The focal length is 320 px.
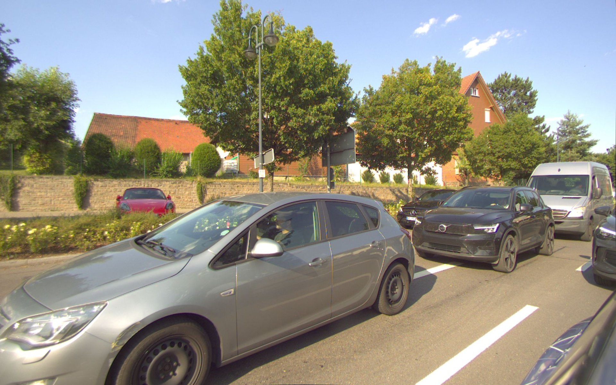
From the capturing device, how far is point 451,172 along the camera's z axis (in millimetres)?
34654

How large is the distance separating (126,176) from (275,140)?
1217 cm

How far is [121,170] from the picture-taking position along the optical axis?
2057 cm

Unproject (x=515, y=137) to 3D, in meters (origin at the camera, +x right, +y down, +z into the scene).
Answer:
(14.92, -3.45, 22.43)

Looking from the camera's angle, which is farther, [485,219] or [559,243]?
[559,243]

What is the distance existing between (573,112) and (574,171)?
4220cm

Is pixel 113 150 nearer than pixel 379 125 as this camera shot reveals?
No

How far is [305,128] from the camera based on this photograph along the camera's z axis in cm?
1240

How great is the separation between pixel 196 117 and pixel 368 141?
9.98 meters

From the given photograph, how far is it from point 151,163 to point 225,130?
35.0ft

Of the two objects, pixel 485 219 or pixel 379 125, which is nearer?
pixel 485 219

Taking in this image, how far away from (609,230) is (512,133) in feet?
71.1

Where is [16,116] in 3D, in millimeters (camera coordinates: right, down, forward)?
(-14770, -3595, 16387)

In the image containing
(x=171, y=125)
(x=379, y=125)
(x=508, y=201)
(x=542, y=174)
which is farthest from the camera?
(x=171, y=125)

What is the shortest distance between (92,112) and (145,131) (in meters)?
7.36

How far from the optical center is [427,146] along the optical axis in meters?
18.4

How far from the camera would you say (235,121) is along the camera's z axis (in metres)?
12.5

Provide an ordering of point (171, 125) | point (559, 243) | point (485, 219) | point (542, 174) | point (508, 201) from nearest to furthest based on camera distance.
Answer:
point (485, 219) < point (508, 201) < point (559, 243) < point (542, 174) < point (171, 125)

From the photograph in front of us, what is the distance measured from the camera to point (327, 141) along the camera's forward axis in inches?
548

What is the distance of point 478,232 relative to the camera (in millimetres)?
5825

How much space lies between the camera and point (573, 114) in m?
42.0

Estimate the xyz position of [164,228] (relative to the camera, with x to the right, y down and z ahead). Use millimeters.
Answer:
(-1520, 416, 3476)

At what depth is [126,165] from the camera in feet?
68.3
